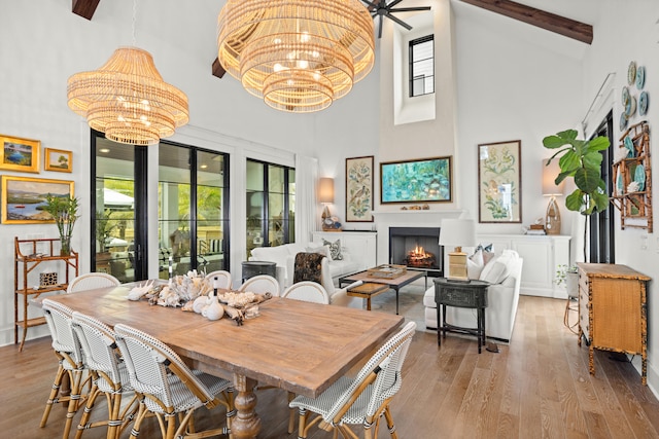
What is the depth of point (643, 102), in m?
2.793
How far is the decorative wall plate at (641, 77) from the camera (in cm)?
283.0
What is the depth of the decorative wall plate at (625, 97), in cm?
323.9
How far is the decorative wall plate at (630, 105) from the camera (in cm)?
306.6
